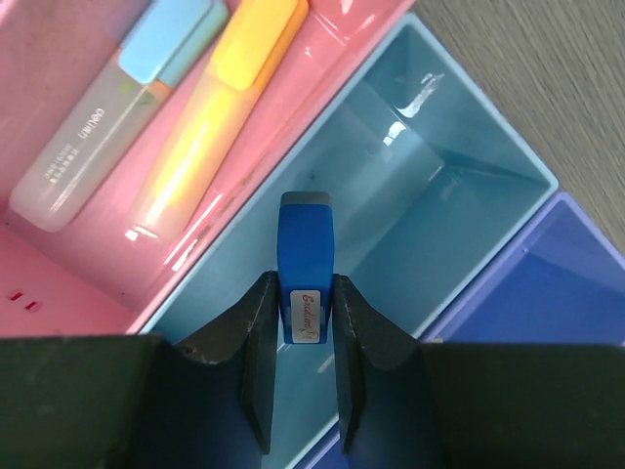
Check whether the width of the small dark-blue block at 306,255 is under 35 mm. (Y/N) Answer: Y.
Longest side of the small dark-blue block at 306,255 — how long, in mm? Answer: 54 mm.
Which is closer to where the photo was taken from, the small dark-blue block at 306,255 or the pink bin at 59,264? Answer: The small dark-blue block.
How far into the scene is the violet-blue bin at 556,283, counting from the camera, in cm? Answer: 18.5 cm.
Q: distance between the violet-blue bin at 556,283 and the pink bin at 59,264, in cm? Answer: 23.4 cm.
